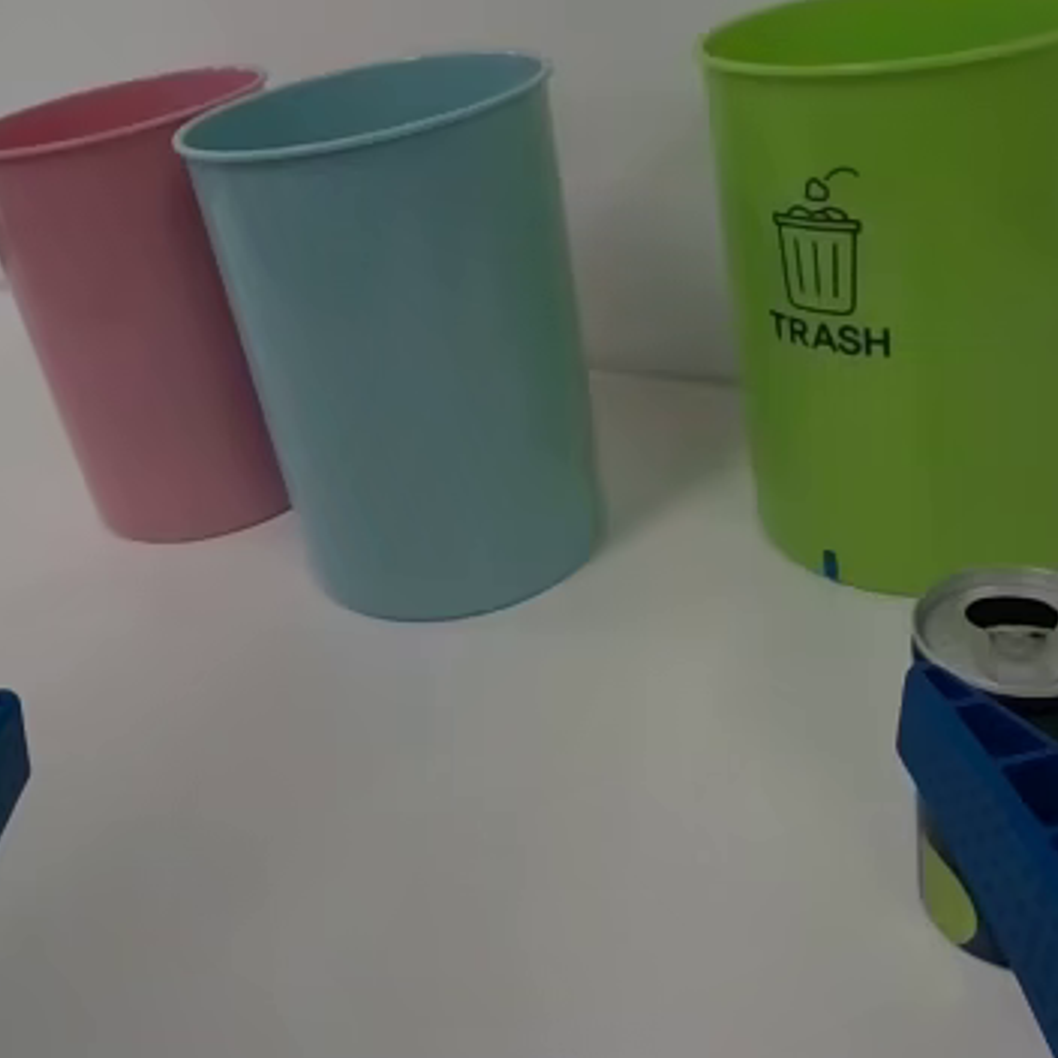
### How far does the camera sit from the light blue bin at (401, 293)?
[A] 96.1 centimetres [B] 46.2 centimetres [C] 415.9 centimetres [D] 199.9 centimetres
B

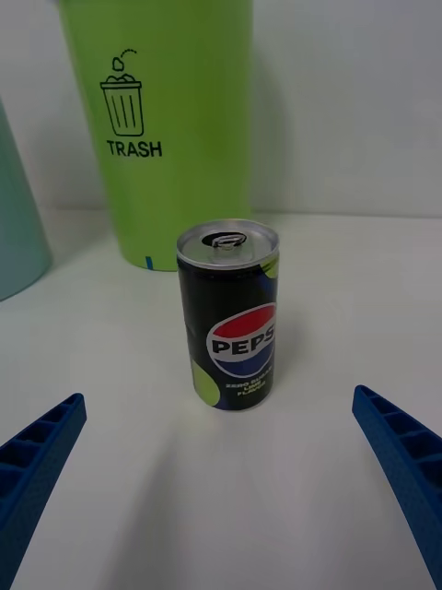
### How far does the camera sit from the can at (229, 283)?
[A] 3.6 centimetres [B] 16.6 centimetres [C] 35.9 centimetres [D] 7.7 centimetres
B

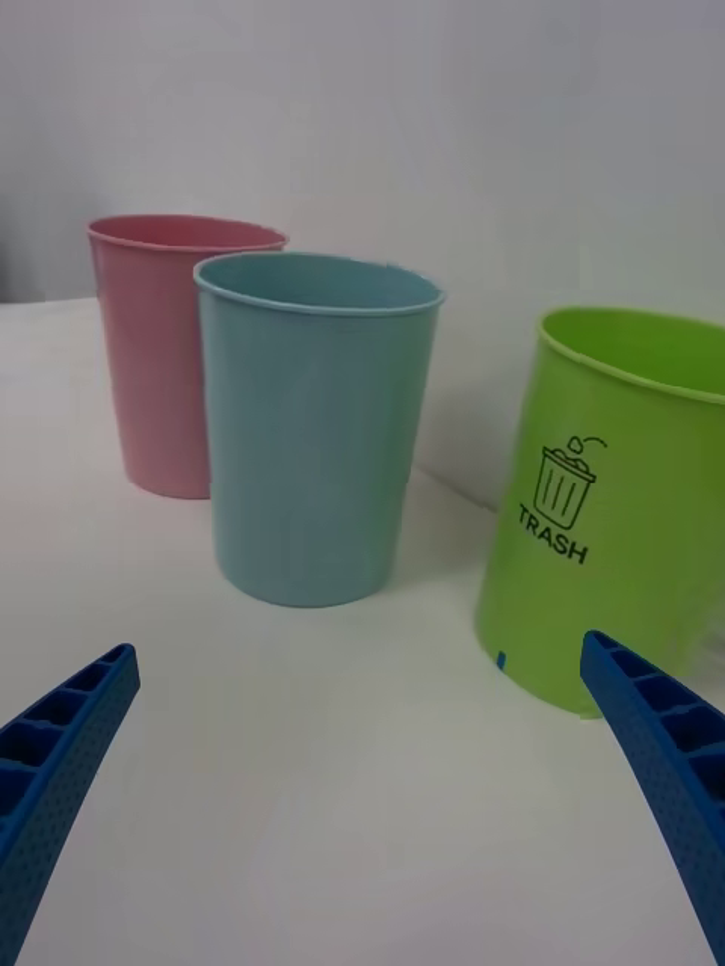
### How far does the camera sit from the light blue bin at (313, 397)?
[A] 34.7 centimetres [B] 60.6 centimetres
A

